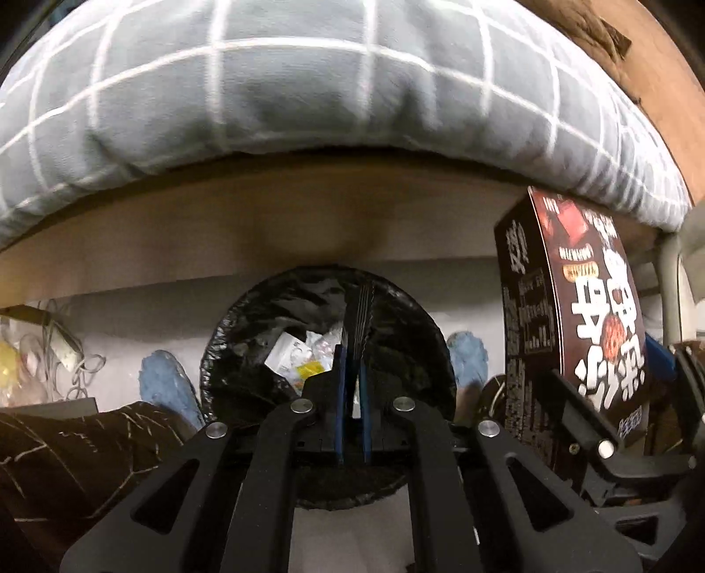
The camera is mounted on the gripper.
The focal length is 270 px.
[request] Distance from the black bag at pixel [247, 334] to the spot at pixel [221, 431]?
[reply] Approx. 247 mm
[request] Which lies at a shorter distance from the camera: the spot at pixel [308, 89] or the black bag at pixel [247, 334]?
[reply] The spot at pixel [308, 89]
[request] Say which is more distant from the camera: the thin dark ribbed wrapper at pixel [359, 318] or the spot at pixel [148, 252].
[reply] The spot at pixel [148, 252]
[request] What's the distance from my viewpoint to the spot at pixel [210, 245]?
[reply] Approx. 193 mm
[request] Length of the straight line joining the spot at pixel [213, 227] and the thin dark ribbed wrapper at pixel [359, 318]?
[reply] Approx. 125 mm
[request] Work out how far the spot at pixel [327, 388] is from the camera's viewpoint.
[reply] Approx. 90 mm
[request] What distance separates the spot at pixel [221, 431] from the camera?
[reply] Approx. 65 mm
